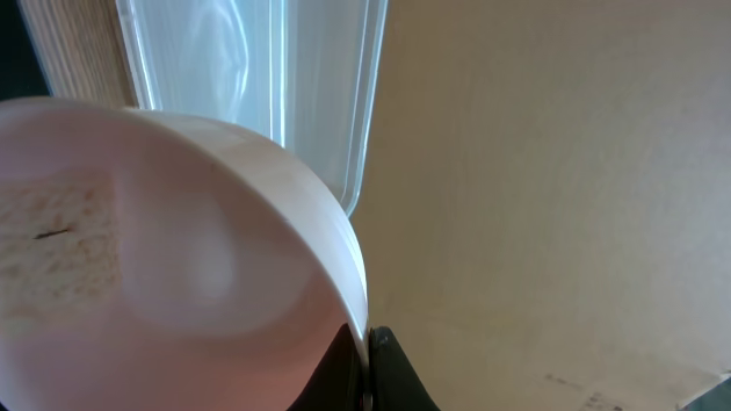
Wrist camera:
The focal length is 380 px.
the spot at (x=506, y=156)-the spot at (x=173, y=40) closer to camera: The spot at (x=173, y=40)
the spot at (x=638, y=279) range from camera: 642 millimeters
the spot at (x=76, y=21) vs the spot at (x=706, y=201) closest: The spot at (x=76, y=21)
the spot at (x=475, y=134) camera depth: 610 millimeters
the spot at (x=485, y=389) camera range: 933 millimeters
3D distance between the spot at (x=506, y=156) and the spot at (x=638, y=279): 320 millimeters
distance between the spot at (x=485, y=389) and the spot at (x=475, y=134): 671 millimeters
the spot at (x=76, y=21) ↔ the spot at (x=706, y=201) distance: 742 millimeters
